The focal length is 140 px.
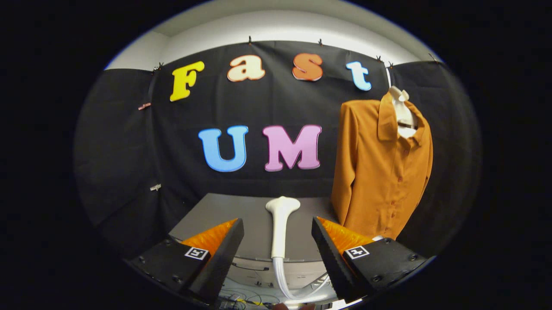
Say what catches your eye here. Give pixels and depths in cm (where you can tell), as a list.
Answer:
- orange shirt (379, 172): 32.2 cm
- grey table (224, 211): 45.7 cm
- white hanger (401, 107)
- small square black-and-white marker (197, 253)

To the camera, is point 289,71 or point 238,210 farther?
point 289,71

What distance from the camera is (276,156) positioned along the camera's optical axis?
34.31 inches

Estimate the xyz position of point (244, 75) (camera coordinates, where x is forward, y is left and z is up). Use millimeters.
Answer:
(678, 205, 580)

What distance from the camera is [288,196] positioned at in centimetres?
97.0

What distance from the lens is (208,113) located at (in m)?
0.730

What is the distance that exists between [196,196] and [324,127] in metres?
1.049

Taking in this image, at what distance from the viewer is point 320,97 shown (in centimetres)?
77.3

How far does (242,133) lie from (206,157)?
29.2 centimetres

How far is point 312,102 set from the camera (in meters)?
0.781

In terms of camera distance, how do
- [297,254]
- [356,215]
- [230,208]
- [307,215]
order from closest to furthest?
[297,254], [356,215], [307,215], [230,208]

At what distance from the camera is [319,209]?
1.468 ft

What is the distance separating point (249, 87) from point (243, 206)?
2.377 feet

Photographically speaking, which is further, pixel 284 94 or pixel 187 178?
pixel 187 178

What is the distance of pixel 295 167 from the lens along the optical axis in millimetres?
910

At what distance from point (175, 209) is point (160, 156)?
0.516m

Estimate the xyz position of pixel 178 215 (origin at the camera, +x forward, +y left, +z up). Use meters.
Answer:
(0.897, 0.856, -0.533)

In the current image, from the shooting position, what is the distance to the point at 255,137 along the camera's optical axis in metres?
0.819
